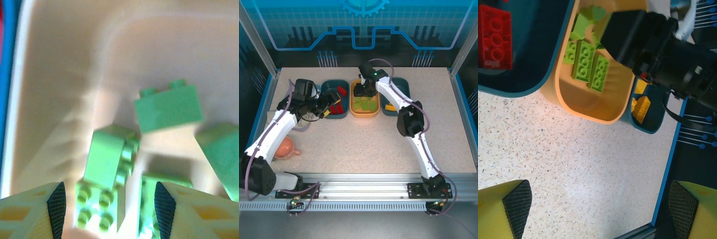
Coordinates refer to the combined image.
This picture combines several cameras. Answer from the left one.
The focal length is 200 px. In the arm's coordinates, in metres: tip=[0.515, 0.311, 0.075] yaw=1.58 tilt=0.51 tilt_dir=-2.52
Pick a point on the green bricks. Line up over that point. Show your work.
Green bricks: pixel (168, 107)
Spot straight below the gripper: (125, 171)
Error right in the image ≈ 0.024 m
Error up in the image ≈ 0.038 m
Image right, in the arm's axes = (cos(yaw), sin(yaw)) = (cos(1.58), sin(1.58)) = (-0.009, 1.000)
Image up, in the arm's axes = (-sin(yaw), cos(yaw)) = (-1.000, -0.009)
Move = error right × image right + error up × image up = 0.024 × (-0.009, 1.000) + 0.038 × (-1.000, -0.009) = (-0.038, 0.024) m
Goal = tip + move = (0.515, 0.311) + (-0.038, 0.024) = (0.477, 0.335) m
Distance to move = √((-0.038)² + 0.024²) = 0.045 m
Already lined up (within 0.02 m)? 0.045 ≥ 0.02, so no
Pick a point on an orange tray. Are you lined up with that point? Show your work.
Orange tray: pixel (59, 68)
Spot straight below the gripper: (125, 171)
Error right in the image ≈ -0.030 m
Error up in the image ≈ 0.060 m
Image right, in the arm's axes = (cos(yaw), sin(yaw)) = (cos(1.58), sin(1.58)) = (-0.009, 1.000)
Image up, in the arm's axes = (-sin(yaw), cos(yaw)) = (-1.000, -0.009)
Move = error right × image right + error up × image up = -0.030 × (-0.009, 1.000) + 0.060 × (-1.000, -0.009) = (-0.060, -0.031) m
Goal = tip + move = (0.515, 0.311) + (-0.060, -0.031) = (0.455, 0.280) m
Distance to move = √((-0.060)² + (-0.031)²) = 0.068 m
Lined up (within 0.02 m)? 0.068 ≥ 0.02, so no
